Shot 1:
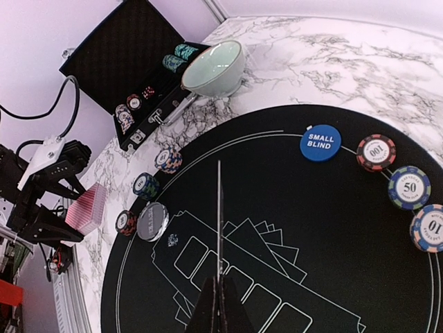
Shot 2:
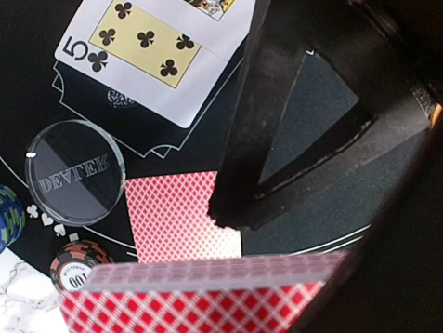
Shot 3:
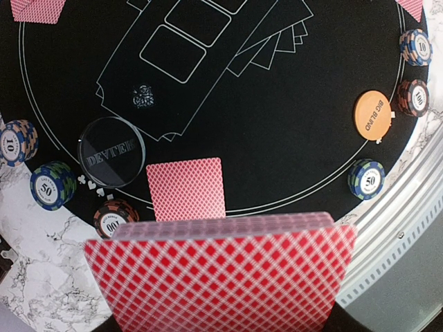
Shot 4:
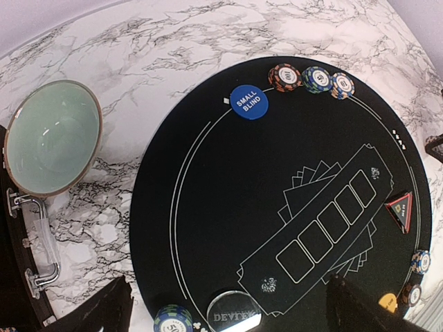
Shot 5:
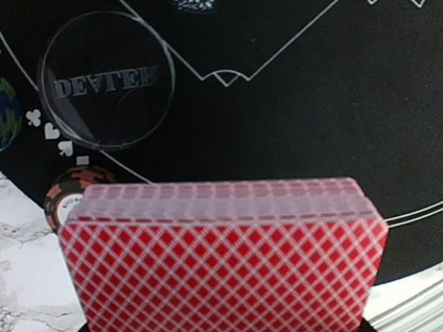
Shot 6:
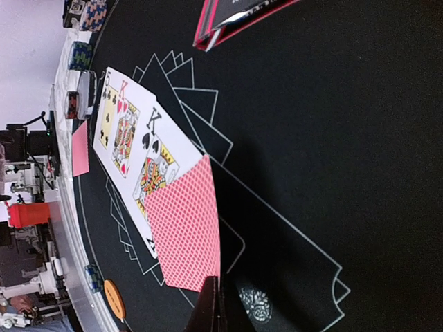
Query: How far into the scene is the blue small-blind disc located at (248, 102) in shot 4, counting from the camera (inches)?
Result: Depth: 11.1 inches.
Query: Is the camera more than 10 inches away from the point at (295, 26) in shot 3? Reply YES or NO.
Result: NO.
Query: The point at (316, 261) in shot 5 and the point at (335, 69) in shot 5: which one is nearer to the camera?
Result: Should be the point at (316, 261) in shot 5.
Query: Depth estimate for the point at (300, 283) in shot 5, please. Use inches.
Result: Approximately 2.6 inches.
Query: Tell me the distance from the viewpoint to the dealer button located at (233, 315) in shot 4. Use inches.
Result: I'd estimate 8.8 inches.
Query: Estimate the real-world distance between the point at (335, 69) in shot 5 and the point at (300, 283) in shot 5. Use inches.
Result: Just about 4.3 inches.
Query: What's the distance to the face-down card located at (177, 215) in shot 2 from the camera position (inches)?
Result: Roughly 7.0 inches.
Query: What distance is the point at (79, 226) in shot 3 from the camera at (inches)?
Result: I'd estimate 7.9 inches.
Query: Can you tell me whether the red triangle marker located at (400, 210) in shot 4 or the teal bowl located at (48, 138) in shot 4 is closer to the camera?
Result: The teal bowl is nearer.
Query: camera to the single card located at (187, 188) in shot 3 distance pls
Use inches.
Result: Its depth is about 7.7 inches.
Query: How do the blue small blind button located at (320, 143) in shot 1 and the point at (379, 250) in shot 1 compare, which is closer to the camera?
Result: The point at (379, 250) in shot 1 is closest.
